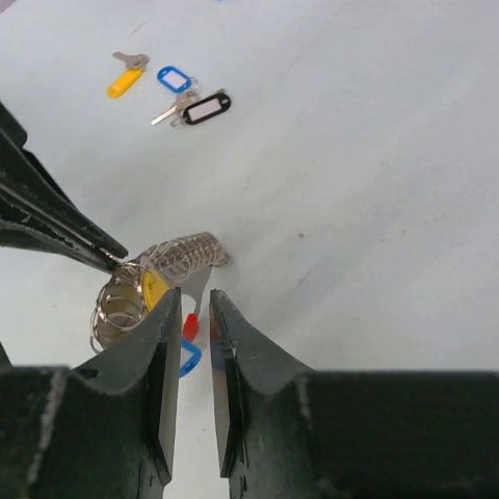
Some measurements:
Which way should I jog the tool to line it up with the blue tag at x=168, y=75, left or right? Reply in plain English.
Left!
How far left/right must the TCP travel to sit in line with the yellow-tagged key at x=136, y=62? Reply in plain English.
For the yellow-tagged key at x=136, y=62: 6.7 centimetres left.
how far forward must the claw go to be level with the blue tag at x=168, y=75
Reply in plain English.
33.1 centimetres forward.
